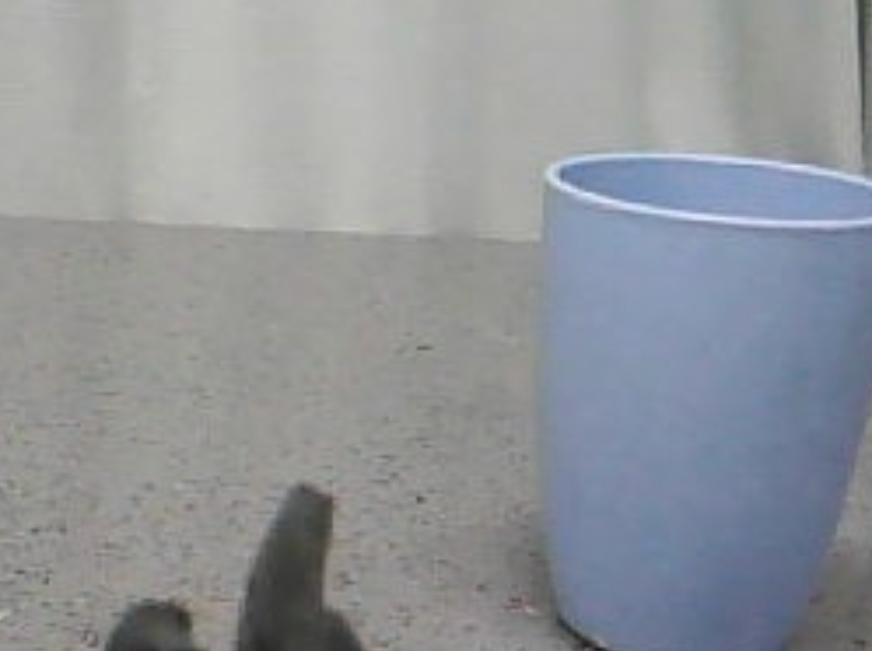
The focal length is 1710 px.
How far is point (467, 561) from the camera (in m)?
0.439
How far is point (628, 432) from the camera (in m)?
0.366
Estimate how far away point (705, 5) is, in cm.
77.0
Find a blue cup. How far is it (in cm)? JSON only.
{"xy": [712, 407], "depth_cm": 35.5}
